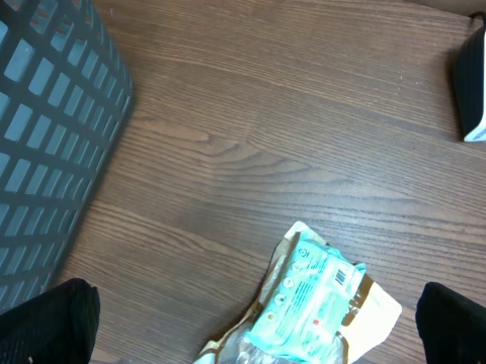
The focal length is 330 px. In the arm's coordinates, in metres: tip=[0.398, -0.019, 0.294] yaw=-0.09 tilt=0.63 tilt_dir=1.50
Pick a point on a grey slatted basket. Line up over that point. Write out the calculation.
Grey slatted basket: at (30, 84)
Spot straight below the gripper: (254, 255)
Error right in the picture ≈ -0.156 m
Error up in the picture ≈ 0.124 m
Picture right, in the arm's axes = (cos(yaw), sin(yaw)) = (cos(-0.09), sin(-0.09)) = (0.996, -0.090)
Picture up, in the arm's axes = (-sin(yaw), cos(yaw)) = (0.090, 0.996)
Move = error right * picture right + error up * picture up = -0.156 * (0.996, -0.090) + 0.124 * (0.090, 0.996) = (-0.144, 0.138) m
Goal = tip + move = (0.398, -0.019) + (-0.144, 0.138) = (0.254, 0.119) m
Distance to move = sqrt((-0.144)^2 + 0.138^2) = 0.199 m
Lined up before the move (within 0.02 m)? 0.199 >= 0.02, so no
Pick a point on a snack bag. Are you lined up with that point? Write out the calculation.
Snack bag: at (323, 313)
Spot straight below the gripper: (254, 255)
Error right in the picture ≈ 0.070 m
Error up in the picture ≈ -0.056 m
Picture right, in the arm's axes = (cos(yaw), sin(yaw)) = (cos(-0.09), sin(-0.09)) = (0.996, -0.090)
Picture up, in the arm's axes = (-sin(yaw), cos(yaw)) = (0.090, 0.996)
Move = error right * picture right + error up * picture up = 0.070 * (0.996, -0.090) + (-0.056) * (0.090, 0.996) = (0.065, -0.062) m
Goal = tip + move = (0.398, -0.019) + (0.065, -0.062) = (0.463, -0.081) m
Distance to move = sqrt(0.065^2 + (-0.062)^2) = 0.090 m
Lined up (within 0.02 m)? 0.090 >= 0.02, so no
